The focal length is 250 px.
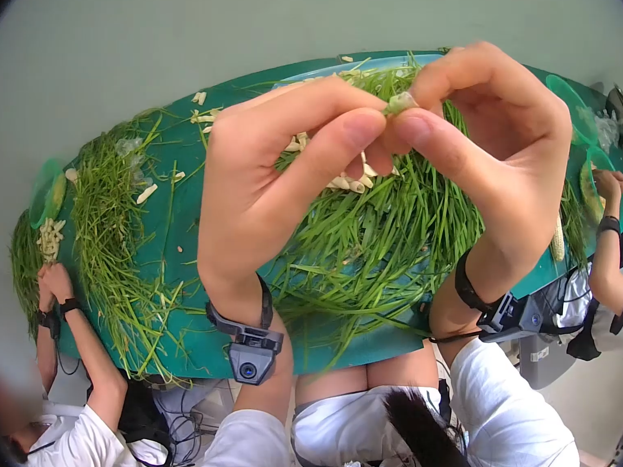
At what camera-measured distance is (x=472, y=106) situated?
0.100 meters

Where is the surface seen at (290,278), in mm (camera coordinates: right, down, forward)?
(-30, 66, 362)

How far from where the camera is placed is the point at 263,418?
19.9 centimetres

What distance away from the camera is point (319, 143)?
0.285 feet

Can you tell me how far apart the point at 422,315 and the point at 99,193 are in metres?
0.653

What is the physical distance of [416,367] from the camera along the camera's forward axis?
1.474 ft

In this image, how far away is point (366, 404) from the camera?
40.8 cm

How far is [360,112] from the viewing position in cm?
8.0

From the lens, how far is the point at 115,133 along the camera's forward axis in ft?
1.573

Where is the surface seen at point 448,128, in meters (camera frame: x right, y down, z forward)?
(0.050, -0.038, 0.075)

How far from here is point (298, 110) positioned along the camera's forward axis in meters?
0.081

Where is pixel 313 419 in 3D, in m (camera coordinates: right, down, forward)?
(0.002, 0.371, 0.397)

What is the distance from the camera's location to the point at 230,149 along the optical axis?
0.082 m
